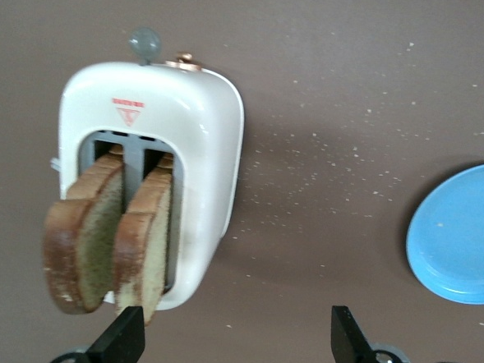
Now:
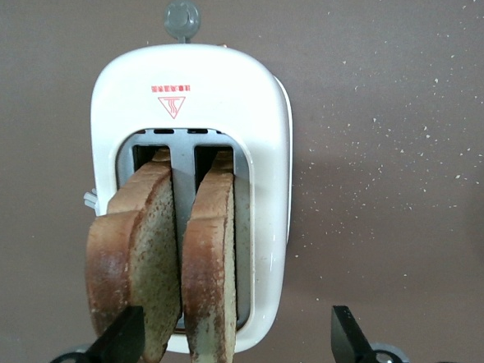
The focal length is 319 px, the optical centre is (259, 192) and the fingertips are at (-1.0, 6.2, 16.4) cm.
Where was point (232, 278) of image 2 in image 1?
[161, 255]
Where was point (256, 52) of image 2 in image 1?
[220, 59]
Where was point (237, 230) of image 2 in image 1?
[171, 218]
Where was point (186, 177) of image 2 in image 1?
[135, 172]
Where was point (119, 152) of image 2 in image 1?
[82, 144]
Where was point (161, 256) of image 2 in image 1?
[106, 232]
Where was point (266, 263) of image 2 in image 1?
[191, 246]
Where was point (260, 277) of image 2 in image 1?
[186, 256]
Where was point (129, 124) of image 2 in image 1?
[91, 124]
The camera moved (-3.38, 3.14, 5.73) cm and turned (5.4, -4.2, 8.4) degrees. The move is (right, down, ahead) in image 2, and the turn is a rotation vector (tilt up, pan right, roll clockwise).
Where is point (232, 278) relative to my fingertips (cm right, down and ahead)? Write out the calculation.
Same point in image 1: (161, 255)
Lens distortion: small
With the camera's turn undone = (161, 255) rotated by (-5.4, 4.2, -8.4) degrees = (196, 298)
Shift in x = 196 − 232 = -36 px
Pixels from centre = 196 − 259 = -63 px
Depth = (focal length × move right − pixels from centre × move ahead) ÷ shift = (319 × (-3.38) − (-63) × 5.73) ÷ (-36) = (-1078.22 − (-360.99)) ÷ (-36) = -717.23 ÷ (-36) = 19.9 cm
Right of the camera = (x − centre x) × depth ÷ focal length = (232 − 259) × 19.9 ÷ 319 = -1.7 cm
Down from the camera = (y − centre y) × depth ÷ focal length = (278 − 192) × 19.9 ÷ 319 = 5.4 cm
Offset = (right, down, depth) − fingertips = (-1.7, 5.4, 19.9) − (-1.0, 6.2, 16.4) = (-0.7, -0.8, 3.5) cm
Would closing now pinch that exact spot? no
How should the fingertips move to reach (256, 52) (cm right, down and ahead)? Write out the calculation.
Same point in image 1: (220, 59)
Lens distortion: small
With the camera's turn undone = (220, 59) rotated by (-5.4, 4.2, -8.4) degrees = (228, 99)
Shift in y = 99 − 52 = 47 px
Pixels from centre = 99 − 192 = -93 px
Depth = (focal length × move down − pixels from centre × move ahead) ÷ shift = (319 × 3.14 − (-93) × 5.73) ÷ 47 = (1001.66 − (-532.89)) ÷ 47 = 1534.55 ÷ 47 = 32.6 cm
Right of the camera = (x − centre x) × depth ÷ focal length = (256 − 259) × 32.6 ÷ 319 = -0.3 cm
Down from the camera = (y − centre y) × depth ÷ focal length = (52 − 192) × 32.6 ÷ 319 = -14.3 cm
Offset = (right, down, depth) − fingertips = (-0.3, -14.3, 32.6) − (-1.0, 6.2, 16.4) = (0.7, -20.5, 16.2) cm
Would closing now pinch that exact spot? no
